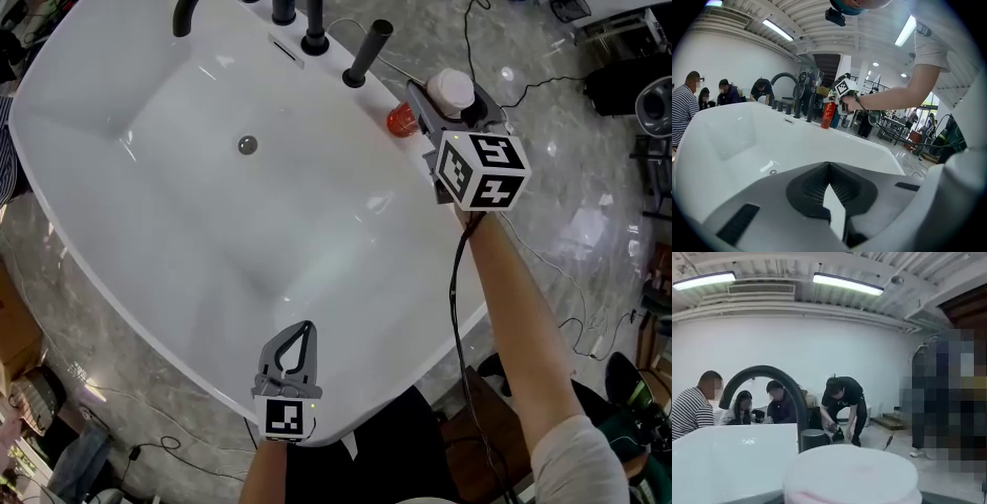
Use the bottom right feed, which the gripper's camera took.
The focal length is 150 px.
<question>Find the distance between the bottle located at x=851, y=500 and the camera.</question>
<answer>The depth is 0.05 m.</answer>
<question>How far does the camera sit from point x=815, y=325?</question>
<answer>I'd say 3.69 m.</answer>
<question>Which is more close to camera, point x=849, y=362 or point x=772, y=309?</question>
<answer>It looks like point x=772, y=309 is nearer.</answer>
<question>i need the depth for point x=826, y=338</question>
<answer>About 3.71 m.</answer>
